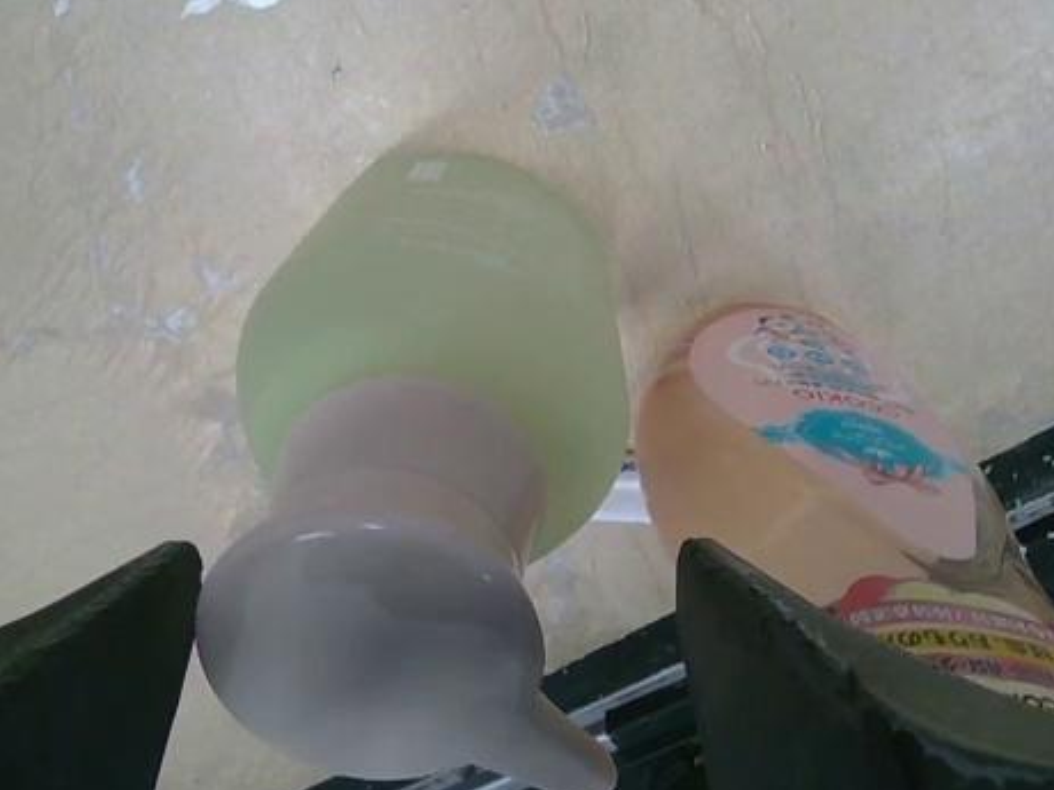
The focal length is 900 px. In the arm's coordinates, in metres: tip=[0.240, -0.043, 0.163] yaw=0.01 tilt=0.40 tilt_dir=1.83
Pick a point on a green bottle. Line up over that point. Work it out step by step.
Green bottle: at (438, 321)
Going straight down, the gripper lands at: (436, 558)
Gap right in the image ~ -0.002 m
Gap up in the image ~ 0.035 m
Image right, in the arm's axes = (cos(yaw), sin(yaw)) = (cos(0.01), sin(0.01)) = (1.000, 0.010)
Image up, in the arm's axes = (-sin(yaw), cos(yaw)) = (-0.010, 1.000)
Move = gap right * image right + gap up * image up = -0.002 * (1.000, 0.010) + 0.035 * (-0.010, 1.000) = (-0.002, 0.035) m
New position = tip + move = (0.240, -0.043) + (-0.002, 0.035) = (0.238, -0.008) m
Distance to move = sqrt((-0.002)**2 + 0.035**2) = 0.035 m
Lined up to begin with (within 0.02 m)? 0.035 >= 0.02, so no
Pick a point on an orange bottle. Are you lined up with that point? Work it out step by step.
Orange bottle: at (842, 479)
Going straight down, the gripper lands at: (436, 558)
Gap right in the image ~ 0.080 m
Gap up in the image ~ -0.006 m (measured parallel to the ground, though from here the point appears above the landing spot)
Image right, in the arm's axes = (cos(yaw), sin(yaw)) = (cos(0.01), sin(0.01)) = (1.000, 0.010)
Image up, in the arm's axes = (-sin(yaw), cos(yaw)) = (-0.010, 1.000)
Move = gap right * image right + gap up * image up = 0.080 * (1.000, 0.010) + (-0.006) * (-0.010, 1.000) = (0.080, -0.005) m
New position = tip + move = (0.240, -0.043) + (0.080, -0.005) = (0.320, -0.048) m
Distance to move = sqrt(0.080**2 + (-0.005)**2) = 0.080 m
Lined up (within 0.02 m)? 0.080 >= 0.02, so no
